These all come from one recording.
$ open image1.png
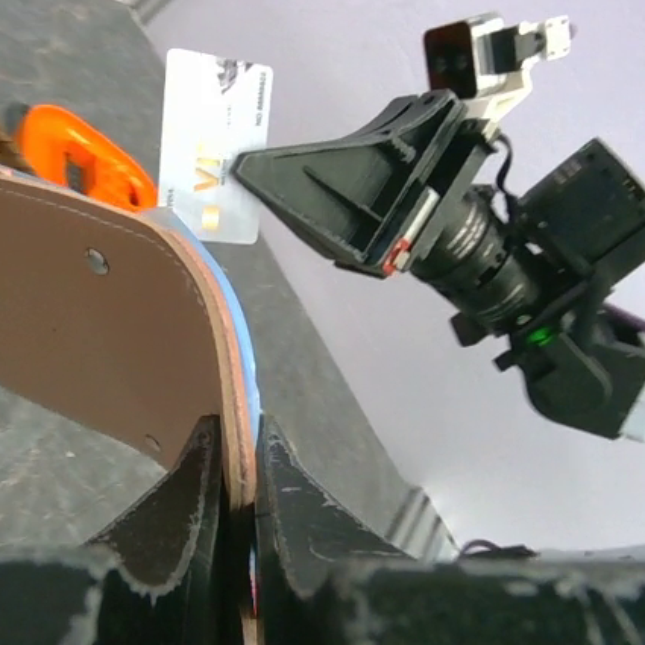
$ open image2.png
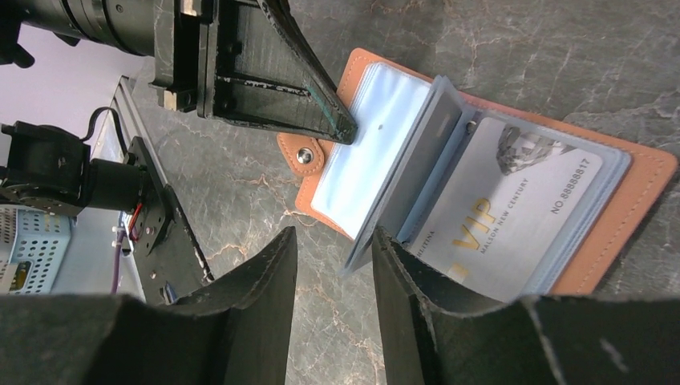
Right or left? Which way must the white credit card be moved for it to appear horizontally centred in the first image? right
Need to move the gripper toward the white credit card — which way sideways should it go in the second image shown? right
